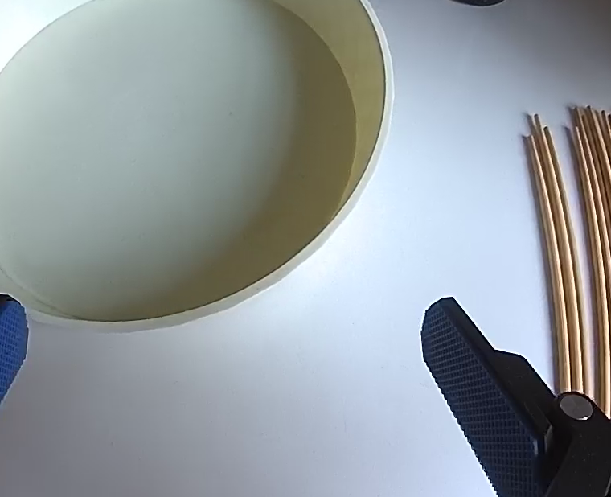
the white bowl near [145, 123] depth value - 29.1 cm
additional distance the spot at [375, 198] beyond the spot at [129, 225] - 4.3 cm
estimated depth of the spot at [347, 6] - 27.7 cm
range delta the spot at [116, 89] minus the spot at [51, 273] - 4.4 cm
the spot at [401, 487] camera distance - 25.4 cm
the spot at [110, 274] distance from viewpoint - 25.7 cm
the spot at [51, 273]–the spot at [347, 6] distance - 23.9 cm
